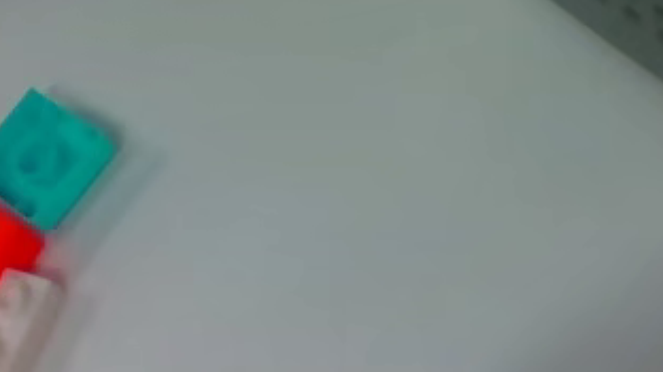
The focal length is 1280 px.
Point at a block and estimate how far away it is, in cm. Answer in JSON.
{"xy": [43, 156], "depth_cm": 36.5}
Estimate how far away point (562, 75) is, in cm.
33.7
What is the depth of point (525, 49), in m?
0.344
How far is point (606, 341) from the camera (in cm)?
30.0
